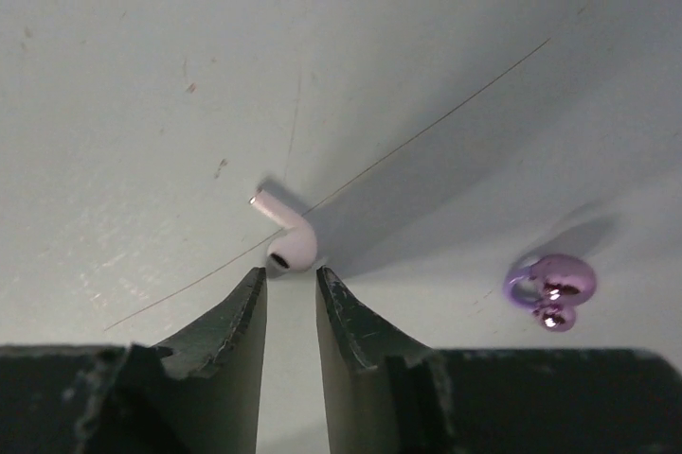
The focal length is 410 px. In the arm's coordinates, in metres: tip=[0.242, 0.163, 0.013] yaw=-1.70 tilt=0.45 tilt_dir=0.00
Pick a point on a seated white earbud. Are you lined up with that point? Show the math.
Seated white earbud: at (293, 250)
Where the gripper would land: (291, 272)
Error right in the picture ≈ 0.002 m
Error up in the picture ≈ 0.010 m
Picture right, in the arm's axes = (cos(yaw), sin(yaw)) = (cos(-1.70), sin(-1.70)) = (-0.129, -0.992)
Picture up, in the arm's axes = (-sin(yaw), cos(yaw)) = (0.992, -0.129)
Move = error right · picture right + error up · picture up = 0.002 · (-0.129, -0.992) + 0.010 · (0.992, -0.129) = (0.010, -0.003) m
Target = tip + move = (0.242, 0.163) + (0.010, -0.003) = (0.252, 0.160) m
Length of the move = √(0.010² + (-0.003)²) = 0.010 m
Lined up (within 0.02 m)? 0.010 < 0.02, so yes
